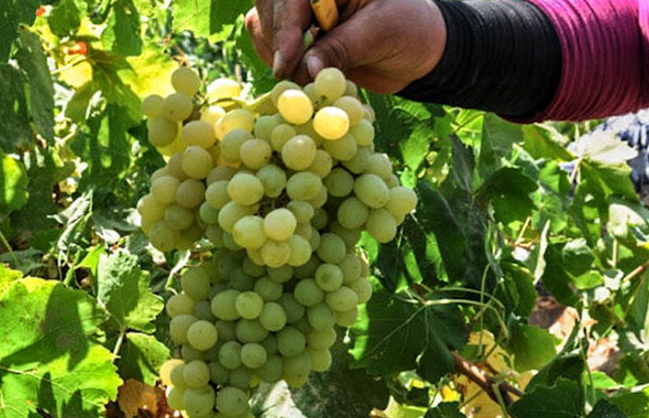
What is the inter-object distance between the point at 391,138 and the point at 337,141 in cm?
54

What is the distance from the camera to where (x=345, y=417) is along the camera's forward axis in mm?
1209

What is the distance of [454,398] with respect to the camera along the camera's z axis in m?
1.66

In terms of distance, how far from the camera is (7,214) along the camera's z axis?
53.7 inches

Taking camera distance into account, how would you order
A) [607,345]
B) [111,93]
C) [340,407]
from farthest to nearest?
1. [607,345]
2. [111,93]
3. [340,407]

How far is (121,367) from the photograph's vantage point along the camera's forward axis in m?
1.29

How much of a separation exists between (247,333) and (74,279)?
67 cm

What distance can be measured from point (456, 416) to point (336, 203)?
1.78 feet

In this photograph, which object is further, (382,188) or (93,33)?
(93,33)

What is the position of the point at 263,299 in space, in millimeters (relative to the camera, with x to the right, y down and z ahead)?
(-51, 75, 814)

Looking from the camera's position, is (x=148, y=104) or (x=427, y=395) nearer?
(x=148, y=104)

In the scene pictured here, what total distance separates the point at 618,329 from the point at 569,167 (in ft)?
3.08

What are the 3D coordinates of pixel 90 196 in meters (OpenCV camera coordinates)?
(-0.35, -0.02, 1.46)

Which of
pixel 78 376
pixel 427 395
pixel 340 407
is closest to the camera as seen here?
pixel 78 376

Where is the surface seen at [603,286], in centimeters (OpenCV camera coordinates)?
(48, 13, 172)

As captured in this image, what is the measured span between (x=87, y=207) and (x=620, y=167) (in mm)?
929

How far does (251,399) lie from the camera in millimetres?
1233

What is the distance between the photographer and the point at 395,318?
1258 millimetres

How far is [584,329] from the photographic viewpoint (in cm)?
159

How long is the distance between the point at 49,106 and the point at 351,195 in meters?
0.83

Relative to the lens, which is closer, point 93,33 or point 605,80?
point 605,80

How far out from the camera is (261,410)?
121cm

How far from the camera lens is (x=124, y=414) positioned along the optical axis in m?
1.62
